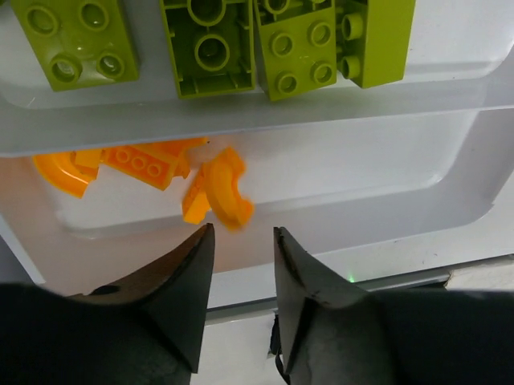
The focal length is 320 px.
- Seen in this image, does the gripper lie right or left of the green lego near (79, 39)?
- right
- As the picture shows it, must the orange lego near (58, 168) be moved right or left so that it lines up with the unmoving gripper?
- right
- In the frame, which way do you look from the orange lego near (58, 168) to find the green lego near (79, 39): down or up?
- up
